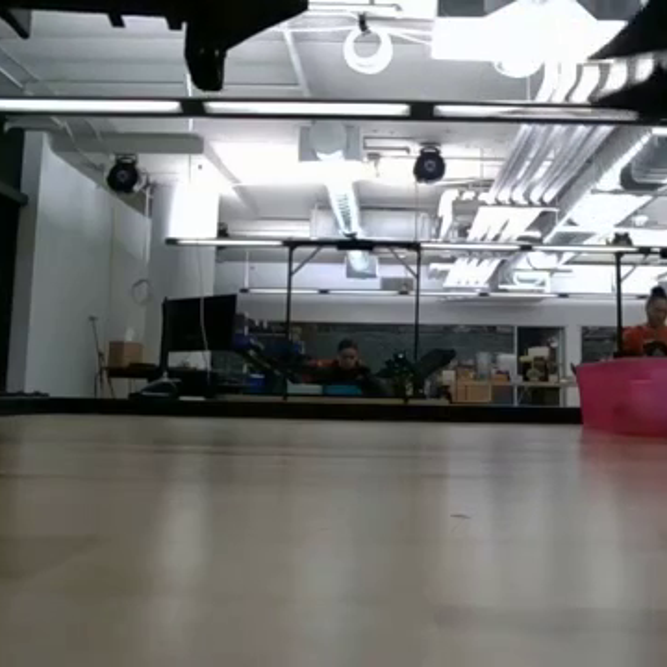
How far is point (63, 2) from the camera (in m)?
0.43
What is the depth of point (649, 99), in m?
0.54
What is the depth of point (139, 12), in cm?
44.3
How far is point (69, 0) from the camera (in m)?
0.43
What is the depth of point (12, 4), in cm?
41.6
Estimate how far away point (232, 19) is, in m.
0.47
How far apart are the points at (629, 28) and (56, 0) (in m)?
0.44
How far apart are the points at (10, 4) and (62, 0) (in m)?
0.03
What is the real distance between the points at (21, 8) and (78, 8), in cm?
3.8
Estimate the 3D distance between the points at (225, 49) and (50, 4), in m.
0.12
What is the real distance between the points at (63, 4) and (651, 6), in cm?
44.7
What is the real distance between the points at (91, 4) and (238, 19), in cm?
10.2
